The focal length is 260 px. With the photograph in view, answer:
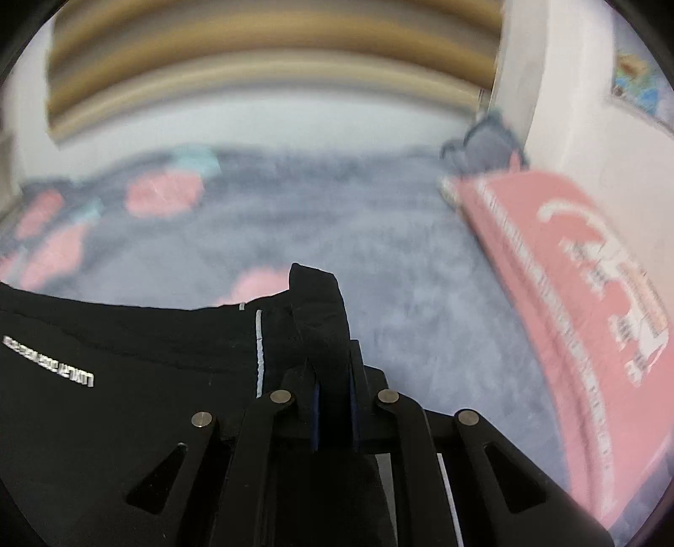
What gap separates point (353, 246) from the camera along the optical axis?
0.43 metres

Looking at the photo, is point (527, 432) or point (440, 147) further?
point (440, 147)

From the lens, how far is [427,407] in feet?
0.84

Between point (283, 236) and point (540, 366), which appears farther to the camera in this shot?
point (283, 236)

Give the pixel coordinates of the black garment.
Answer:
(127, 336)

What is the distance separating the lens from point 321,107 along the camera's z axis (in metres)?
0.56

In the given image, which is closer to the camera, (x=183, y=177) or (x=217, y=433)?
(x=217, y=433)

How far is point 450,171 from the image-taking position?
0.60 m

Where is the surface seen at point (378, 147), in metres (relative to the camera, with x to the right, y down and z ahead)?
(0.123, -0.381, 0.665)

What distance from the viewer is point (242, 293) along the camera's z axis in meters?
0.35

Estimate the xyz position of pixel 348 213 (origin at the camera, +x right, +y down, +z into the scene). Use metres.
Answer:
(0.026, -0.130, 0.489)

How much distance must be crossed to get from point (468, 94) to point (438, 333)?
2.185ft

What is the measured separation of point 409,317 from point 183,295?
325 mm

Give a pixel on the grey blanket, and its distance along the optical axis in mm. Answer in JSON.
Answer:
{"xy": [379, 235], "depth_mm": 456}

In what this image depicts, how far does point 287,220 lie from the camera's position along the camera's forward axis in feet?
1.51

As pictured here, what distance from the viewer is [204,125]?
544 mm

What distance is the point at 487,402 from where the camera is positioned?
25.9 centimetres

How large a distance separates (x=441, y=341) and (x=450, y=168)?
0.50 m

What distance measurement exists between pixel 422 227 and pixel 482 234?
0.12 meters
